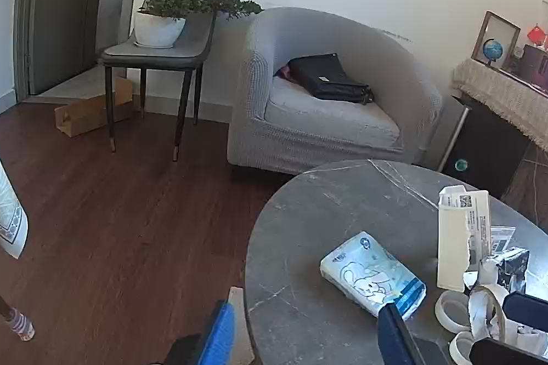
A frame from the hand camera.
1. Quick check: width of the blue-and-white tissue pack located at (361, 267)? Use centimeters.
My estimate is 7.6 cm.
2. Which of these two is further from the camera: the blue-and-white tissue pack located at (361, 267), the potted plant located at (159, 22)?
The potted plant is the more distant one.
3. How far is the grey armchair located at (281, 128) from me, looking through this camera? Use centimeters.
It's 107.1 cm away.
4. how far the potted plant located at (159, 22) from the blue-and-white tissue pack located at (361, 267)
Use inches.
Around 50.3 in, point to point.
